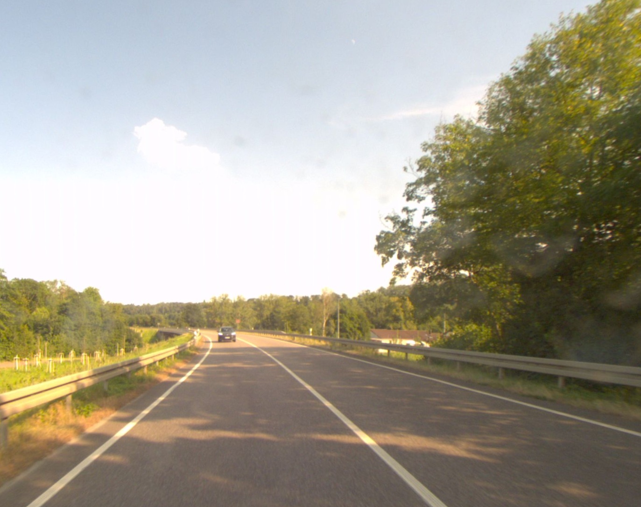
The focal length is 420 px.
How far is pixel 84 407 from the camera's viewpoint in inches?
291

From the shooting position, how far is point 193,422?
6.77m

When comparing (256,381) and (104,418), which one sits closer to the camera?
(104,418)

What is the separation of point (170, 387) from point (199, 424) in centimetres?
506

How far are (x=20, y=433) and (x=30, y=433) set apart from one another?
0.18 m

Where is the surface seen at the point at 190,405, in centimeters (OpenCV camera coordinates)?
(-293, 318, 829)

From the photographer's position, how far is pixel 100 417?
670 centimetres

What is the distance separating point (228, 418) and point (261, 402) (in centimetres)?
180

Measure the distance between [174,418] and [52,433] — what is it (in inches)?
81.7

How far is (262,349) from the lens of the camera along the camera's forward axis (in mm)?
27186

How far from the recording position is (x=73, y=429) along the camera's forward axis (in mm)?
5847

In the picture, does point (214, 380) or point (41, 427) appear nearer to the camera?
point (41, 427)

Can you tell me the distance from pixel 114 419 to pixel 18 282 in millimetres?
83168

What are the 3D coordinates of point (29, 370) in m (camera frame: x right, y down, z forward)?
(-36.95, 13.88, 45.33)

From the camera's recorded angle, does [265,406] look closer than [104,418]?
No

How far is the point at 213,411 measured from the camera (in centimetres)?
769

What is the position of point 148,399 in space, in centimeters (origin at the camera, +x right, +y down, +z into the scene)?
(-419, 335, 895)

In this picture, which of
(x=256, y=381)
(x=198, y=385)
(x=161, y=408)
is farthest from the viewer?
(x=256, y=381)

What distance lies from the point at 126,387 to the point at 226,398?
8.71 ft

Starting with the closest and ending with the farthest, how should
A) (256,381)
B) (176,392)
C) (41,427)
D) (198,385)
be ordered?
1. (41,427)
2. (176,392)
3. (198,385)
4. (256,381)

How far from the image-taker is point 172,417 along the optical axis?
23.6 ft

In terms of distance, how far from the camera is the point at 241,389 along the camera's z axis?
10.6m

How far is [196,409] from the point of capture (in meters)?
7.93
